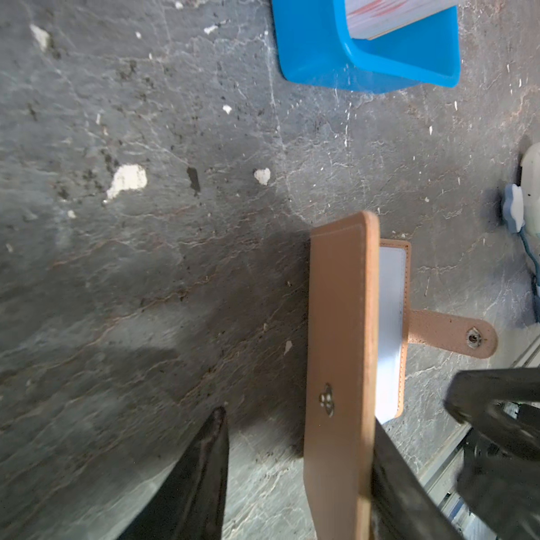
Along the direction of approach, how far does the blue tray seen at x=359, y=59 lie ahead of the tips? Report lengths in inches. Just the number.
Answer:
2.1
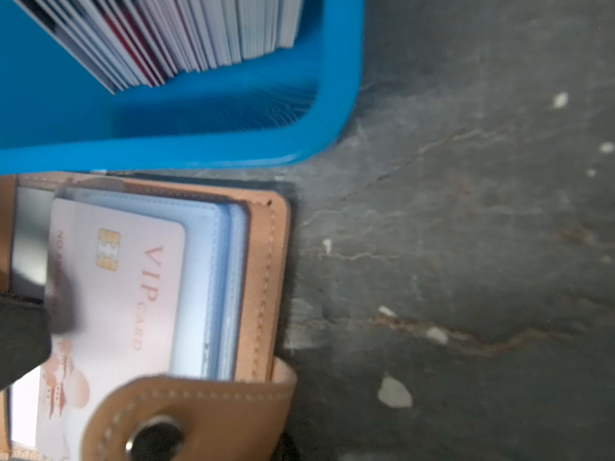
Along the direction of approach, how far does the small blue plastic tray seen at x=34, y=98 lie ahead of the tips? Report lengths in inches. Just the number.
Answer:
1.5
